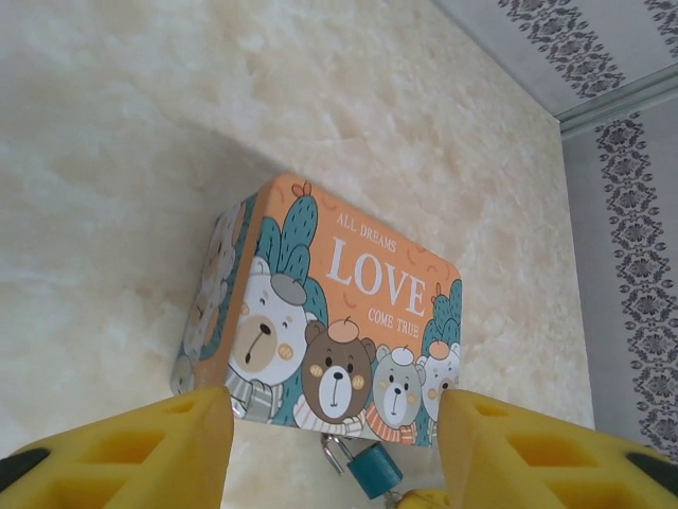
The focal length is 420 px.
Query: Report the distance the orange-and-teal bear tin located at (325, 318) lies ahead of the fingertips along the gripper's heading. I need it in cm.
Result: 12 centimeters
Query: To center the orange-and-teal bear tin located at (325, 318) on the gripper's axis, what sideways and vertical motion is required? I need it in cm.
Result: left 1 centimeter, then down 6 centimeters
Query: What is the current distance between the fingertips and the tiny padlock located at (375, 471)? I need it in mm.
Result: 179 millimeters
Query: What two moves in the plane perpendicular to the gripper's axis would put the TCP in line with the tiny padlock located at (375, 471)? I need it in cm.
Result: right 2 centimeters, down 15 centimeters
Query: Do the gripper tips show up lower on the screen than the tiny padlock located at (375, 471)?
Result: no
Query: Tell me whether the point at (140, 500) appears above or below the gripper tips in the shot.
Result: below
